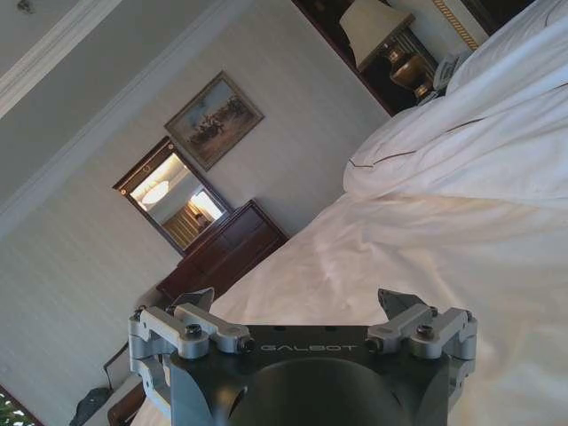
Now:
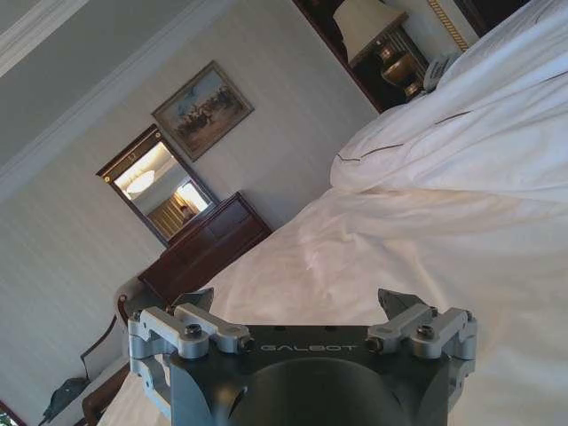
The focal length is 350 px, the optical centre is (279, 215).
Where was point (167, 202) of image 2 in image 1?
[181, 212]
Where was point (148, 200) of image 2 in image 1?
[163, 210]
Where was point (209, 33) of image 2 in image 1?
[218, 44]
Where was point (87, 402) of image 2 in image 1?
[112, 412]
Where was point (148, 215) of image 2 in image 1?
[164, 225]
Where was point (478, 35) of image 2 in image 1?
[488, 34]
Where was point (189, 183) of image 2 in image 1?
[202, 191]
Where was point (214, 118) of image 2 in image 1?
[225, 127]
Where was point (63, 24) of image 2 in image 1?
[78, 45]
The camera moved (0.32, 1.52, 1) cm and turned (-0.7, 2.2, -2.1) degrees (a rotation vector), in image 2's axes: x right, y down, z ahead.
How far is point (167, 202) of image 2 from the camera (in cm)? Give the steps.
In image 1: (181, 212)
Lens distortion: small
Without the rotation = (181, 212) rotated by (0.7, -2.2, 2.1) degrees = (167, 204)
Disparity in y = 204 − 202 = 2 px, too small to triangulate
Depth by eye ≈ 339.6 cm
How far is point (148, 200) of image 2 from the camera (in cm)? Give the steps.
In image 1: (163, 210)
Lens distortion: small
Without the rotation = (163, 210) rotated by (0.7, -2.2, 2.1) degrees = (148, 201)
Disparity in y = 201 − 200 = 1 px, too small to triangulate
Depth by eye ≈ 338.1 cm
